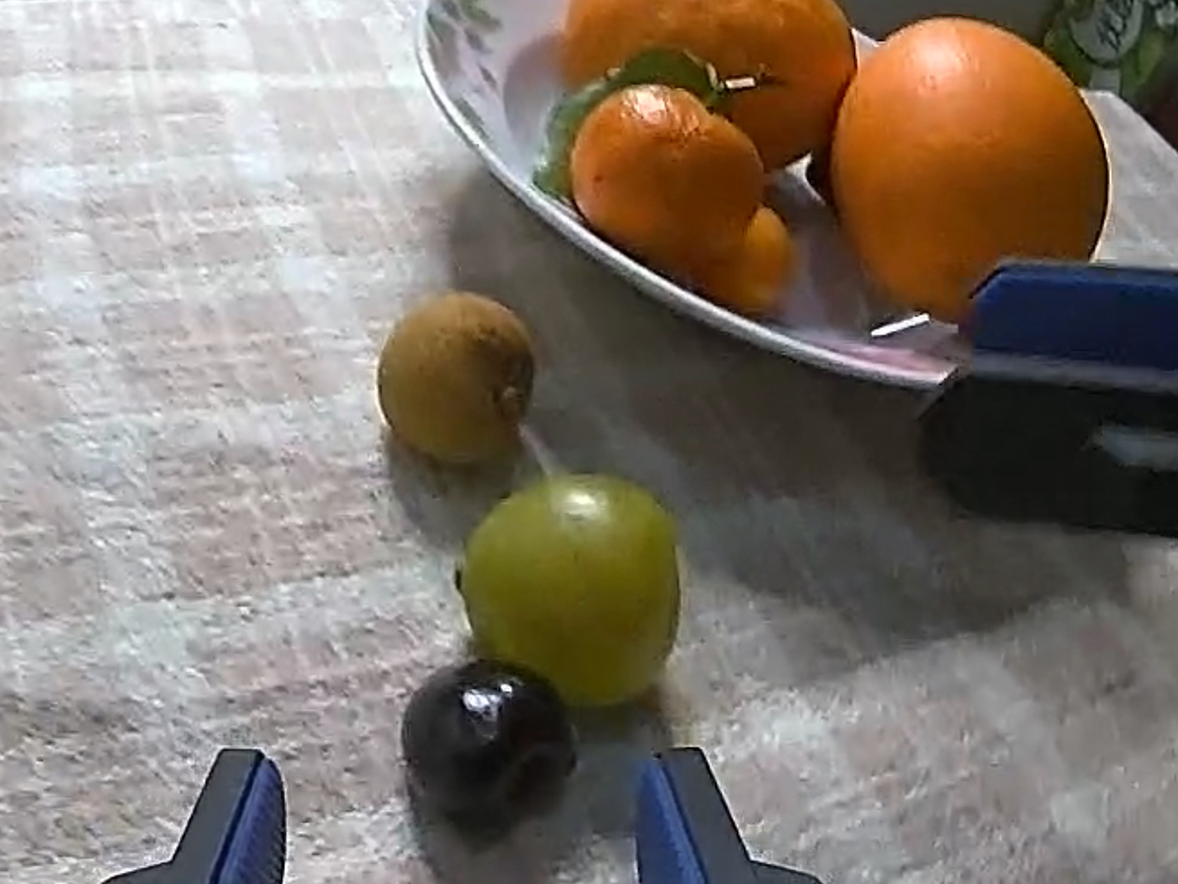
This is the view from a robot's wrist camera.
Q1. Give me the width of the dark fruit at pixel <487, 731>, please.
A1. Approx. 0.024 meters

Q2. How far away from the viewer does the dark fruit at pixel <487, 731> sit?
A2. Approx. 0.146 meters

